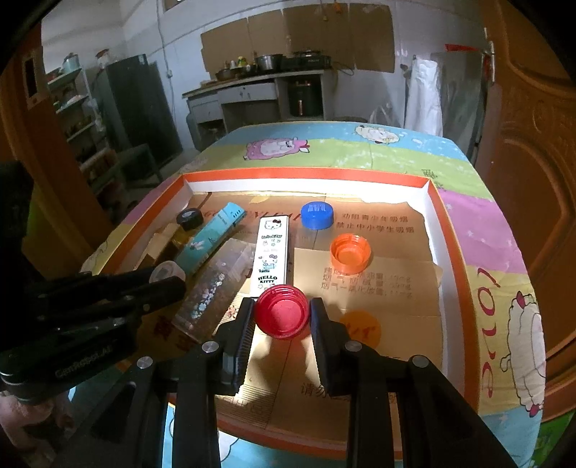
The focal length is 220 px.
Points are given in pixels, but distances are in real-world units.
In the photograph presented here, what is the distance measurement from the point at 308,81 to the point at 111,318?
170.3cm

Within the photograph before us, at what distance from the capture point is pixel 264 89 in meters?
1.27

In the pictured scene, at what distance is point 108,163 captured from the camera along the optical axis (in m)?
1.06

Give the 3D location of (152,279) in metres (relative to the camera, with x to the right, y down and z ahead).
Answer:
(-0.104, 0.026, 0.153)

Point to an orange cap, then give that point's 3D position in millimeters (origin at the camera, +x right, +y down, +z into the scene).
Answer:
(351, 253), at (51, 5, 162)

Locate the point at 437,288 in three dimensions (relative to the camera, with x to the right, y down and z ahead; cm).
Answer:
(11.4, 3.1, 13.5)

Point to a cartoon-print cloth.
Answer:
(497, 252)

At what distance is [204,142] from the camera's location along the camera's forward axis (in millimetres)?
1870

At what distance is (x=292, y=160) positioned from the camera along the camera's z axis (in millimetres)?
314

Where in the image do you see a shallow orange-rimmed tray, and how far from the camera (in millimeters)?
(464, 288), 106 millimeters

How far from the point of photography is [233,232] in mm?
207

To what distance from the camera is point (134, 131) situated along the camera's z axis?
1.86 m

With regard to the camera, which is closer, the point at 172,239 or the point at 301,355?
the point at 301,355

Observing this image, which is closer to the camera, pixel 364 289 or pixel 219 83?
pixel 364 289

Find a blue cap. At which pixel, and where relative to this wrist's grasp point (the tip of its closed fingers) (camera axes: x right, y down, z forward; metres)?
[317,215], offset (0.028, -0.064, 0.062)

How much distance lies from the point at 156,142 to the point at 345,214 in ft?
9.32

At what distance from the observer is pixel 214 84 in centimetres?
135.6

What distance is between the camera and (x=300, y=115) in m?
1.44

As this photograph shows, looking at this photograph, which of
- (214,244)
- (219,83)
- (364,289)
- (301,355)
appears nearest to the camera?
(301,355)

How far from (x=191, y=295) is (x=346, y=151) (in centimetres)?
30.0

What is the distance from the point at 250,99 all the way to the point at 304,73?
0.47m

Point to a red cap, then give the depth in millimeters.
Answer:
(283, 315), 123 millimeters
